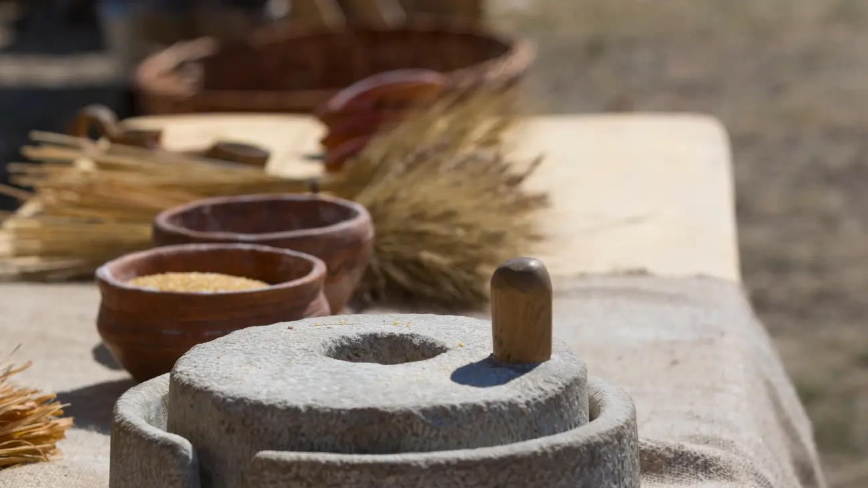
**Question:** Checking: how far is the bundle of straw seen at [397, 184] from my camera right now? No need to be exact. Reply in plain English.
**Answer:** I'd say 6 ft.

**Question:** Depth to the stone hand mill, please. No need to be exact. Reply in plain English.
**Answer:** Close to 4 ft.

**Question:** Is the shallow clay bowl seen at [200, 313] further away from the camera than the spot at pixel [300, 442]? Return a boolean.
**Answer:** True

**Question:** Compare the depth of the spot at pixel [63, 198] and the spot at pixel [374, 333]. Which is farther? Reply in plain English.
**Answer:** The spot at pixel [63, 198], I'd say.

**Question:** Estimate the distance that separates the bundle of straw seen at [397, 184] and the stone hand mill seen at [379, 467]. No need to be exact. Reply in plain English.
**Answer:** 2 ft or so.

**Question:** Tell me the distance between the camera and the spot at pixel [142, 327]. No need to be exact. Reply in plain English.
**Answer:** Somewhere near 5 ft.

